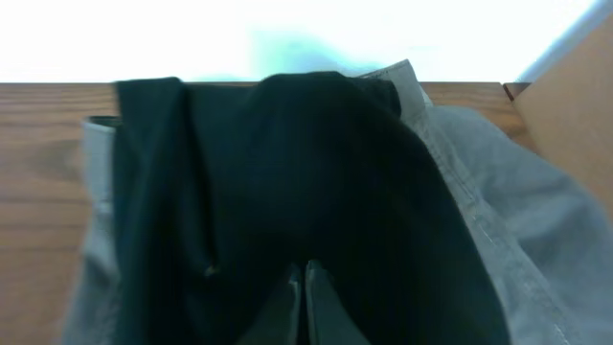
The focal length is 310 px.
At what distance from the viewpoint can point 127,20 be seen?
234 millimetres

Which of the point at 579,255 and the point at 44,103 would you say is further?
the point at 44,103

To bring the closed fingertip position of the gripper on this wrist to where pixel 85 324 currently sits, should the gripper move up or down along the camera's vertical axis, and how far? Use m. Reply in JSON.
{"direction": "down", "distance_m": 0.044}

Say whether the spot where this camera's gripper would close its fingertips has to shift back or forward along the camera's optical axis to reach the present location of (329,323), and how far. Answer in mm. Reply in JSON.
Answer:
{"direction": "back", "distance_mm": 35}

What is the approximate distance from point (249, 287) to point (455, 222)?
0.402ft

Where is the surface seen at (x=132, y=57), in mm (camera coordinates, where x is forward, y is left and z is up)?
(264, 147, 97)

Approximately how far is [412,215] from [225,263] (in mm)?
108

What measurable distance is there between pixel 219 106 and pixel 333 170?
0.084 m

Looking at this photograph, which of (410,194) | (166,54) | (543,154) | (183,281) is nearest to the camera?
(183,281)

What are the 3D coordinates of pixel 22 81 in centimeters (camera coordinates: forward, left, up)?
(27.2, 24.9, 7.9)

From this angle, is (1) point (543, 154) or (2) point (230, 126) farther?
(1) point (543, 154)

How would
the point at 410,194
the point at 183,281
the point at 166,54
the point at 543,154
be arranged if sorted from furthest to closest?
the point at 543,154, the point at 166,54, the point at 410,194, the point at 183,281

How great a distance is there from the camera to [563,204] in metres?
0.202

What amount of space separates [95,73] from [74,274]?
0.172 m

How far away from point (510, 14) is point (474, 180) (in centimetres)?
17.6

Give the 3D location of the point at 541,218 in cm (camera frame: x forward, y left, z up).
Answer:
(20.3, -15.7, -3.1)

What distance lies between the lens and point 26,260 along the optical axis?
21.0 centimetres

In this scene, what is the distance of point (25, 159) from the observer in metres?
0.242

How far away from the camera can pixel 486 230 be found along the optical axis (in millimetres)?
199

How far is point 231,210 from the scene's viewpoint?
17.8 centimetres

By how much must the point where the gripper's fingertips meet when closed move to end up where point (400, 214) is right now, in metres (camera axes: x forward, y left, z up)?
(0.085, -0.057, 0.010)

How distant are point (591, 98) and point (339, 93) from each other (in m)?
0.249

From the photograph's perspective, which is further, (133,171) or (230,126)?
(230,126)

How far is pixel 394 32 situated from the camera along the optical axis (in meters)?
0.279

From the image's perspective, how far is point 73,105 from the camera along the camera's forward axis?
27.0 cm

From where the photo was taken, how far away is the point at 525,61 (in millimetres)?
339

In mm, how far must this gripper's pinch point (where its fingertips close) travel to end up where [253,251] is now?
82
